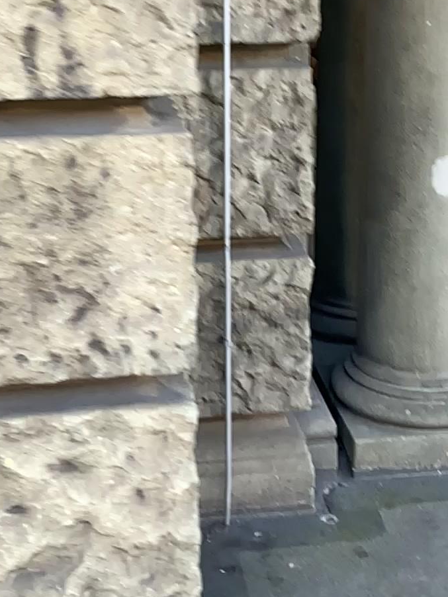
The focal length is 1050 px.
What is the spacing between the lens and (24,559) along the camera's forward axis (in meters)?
2.01

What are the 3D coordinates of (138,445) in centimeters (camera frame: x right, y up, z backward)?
(-16, -27, -196)

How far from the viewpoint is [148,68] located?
5.68ft

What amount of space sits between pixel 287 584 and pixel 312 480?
1.58 ft

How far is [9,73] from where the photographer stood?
170cm

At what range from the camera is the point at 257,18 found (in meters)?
2.56

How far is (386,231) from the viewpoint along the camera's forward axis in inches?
123

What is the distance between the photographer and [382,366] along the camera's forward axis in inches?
131

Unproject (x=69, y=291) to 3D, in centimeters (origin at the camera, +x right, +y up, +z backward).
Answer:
(-27, 1, -185)

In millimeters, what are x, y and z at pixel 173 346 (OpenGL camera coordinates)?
(-90, -84, -1909)

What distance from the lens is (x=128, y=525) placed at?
2016mm

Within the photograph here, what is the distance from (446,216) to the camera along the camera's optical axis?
3.06m

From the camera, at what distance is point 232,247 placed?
9.01ft
